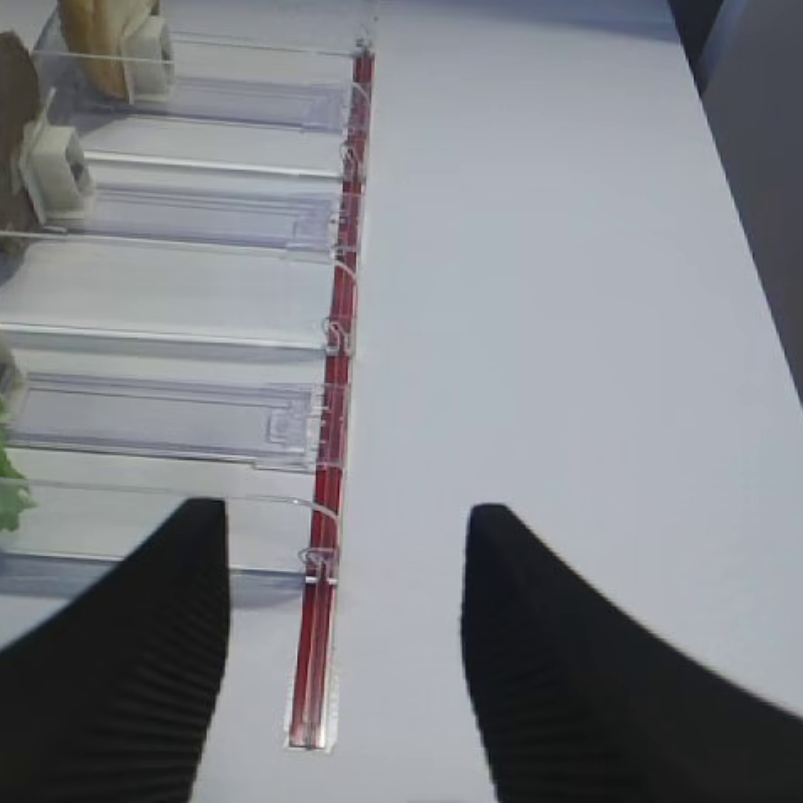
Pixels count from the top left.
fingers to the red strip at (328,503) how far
~8 in
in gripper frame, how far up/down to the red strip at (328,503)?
down by 4 in
